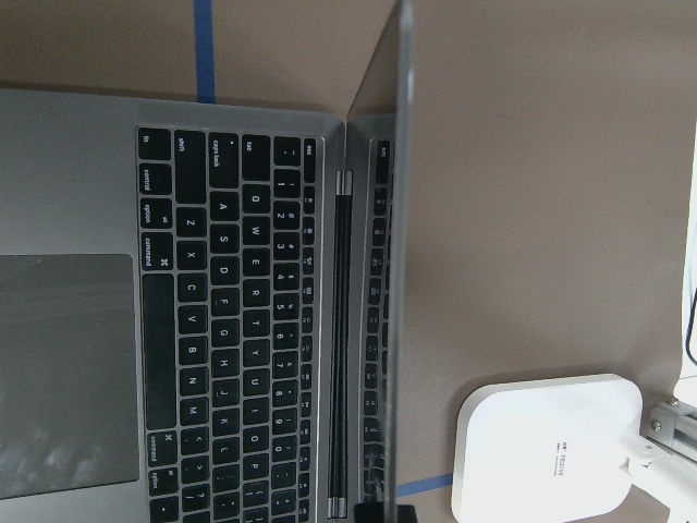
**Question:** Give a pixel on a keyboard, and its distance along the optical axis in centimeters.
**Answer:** (241, 328), 30.7cm

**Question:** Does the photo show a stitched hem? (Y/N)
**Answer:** N

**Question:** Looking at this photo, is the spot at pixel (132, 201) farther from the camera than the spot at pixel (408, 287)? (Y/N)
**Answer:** N

